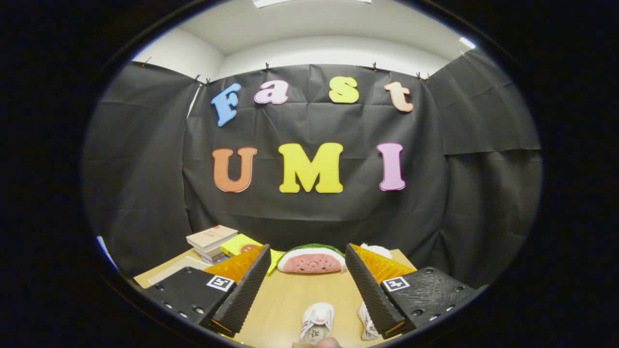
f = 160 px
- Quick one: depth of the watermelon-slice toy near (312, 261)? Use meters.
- Somewhere near 0.534 meters.
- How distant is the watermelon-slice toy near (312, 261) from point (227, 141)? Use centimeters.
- Roughly 94.1 centimeters.
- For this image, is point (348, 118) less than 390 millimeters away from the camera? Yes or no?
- no
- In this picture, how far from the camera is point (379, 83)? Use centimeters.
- It's roughly 83.8 centimeters from the lens.
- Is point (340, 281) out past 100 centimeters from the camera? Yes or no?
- no
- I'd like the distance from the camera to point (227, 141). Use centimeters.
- I'd estimate 89.9 centimeters.
